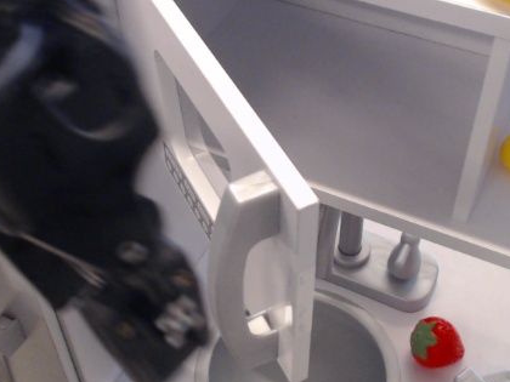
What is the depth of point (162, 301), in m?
0.188
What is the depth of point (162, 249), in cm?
17.5
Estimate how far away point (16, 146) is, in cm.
18.0
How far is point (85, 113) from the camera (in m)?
0.192
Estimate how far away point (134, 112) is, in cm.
20.3
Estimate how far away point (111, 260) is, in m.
0.178
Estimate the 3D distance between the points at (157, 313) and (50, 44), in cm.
7.4
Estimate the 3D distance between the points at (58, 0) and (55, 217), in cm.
5.6
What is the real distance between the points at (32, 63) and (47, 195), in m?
0.036
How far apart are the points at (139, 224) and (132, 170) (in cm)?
2.1
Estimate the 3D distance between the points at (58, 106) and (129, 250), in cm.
4.1
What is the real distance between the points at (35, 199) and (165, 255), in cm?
3.9
